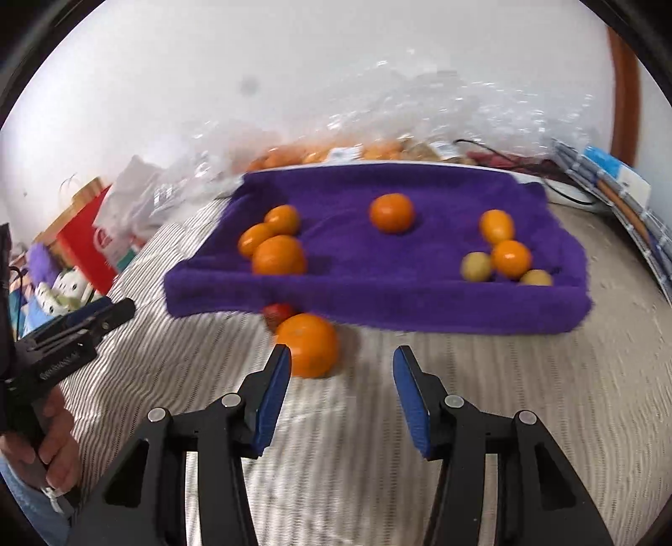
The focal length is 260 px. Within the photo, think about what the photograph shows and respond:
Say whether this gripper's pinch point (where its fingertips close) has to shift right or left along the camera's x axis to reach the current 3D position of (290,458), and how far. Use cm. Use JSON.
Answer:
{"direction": "left", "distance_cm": 3.0}

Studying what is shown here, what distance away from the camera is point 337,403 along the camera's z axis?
0.142 m

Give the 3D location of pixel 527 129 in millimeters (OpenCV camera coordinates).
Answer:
(299, -251, 277)

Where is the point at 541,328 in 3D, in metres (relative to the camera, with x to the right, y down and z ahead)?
(0.141, 0.030, 0.141)

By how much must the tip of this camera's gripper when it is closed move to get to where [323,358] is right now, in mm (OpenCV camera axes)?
(-11, 6, 15)

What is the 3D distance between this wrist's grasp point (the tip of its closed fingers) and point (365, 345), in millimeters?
42

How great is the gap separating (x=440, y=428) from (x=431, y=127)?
422 mm

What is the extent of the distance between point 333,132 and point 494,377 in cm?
43.5

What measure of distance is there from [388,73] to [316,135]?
0.178 metres

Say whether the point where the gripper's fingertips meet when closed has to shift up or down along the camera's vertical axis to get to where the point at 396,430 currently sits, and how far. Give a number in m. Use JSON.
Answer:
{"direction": "down", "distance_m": 0.044}

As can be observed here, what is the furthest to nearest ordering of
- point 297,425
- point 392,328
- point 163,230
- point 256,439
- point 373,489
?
1. point 163,230
2. point 392,328
3. point 297,425
4. point 373,489
5. point 256,439

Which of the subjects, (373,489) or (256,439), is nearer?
(256,439)

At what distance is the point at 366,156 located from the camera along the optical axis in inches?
13.67

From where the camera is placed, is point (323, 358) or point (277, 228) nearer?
point (323, 358)

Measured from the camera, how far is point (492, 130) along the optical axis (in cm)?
30.9

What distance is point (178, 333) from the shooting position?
19.7 cm

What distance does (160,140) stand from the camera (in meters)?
0.450

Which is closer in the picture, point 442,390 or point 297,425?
point 442,390

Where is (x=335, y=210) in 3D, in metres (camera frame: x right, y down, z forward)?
(-0.006, -0.085, 0.285)

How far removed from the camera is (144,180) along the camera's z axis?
1.313ft

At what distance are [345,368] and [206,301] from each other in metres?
0.132

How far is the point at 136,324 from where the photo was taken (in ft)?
0.691

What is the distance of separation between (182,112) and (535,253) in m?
0.679

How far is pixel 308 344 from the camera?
0.143 meters

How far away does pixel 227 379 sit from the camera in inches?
6.36

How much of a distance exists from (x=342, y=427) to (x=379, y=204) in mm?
191

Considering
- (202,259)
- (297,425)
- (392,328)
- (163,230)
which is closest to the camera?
(297,425)
